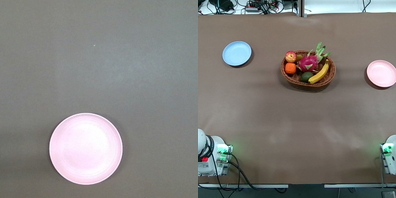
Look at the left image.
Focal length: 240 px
The real-world width of the pink plate near (x=85, y=149) is close to 7.8 in.
The estimated depth of the pink plate near (x=85, y=149) from the camera is 25.3 in.
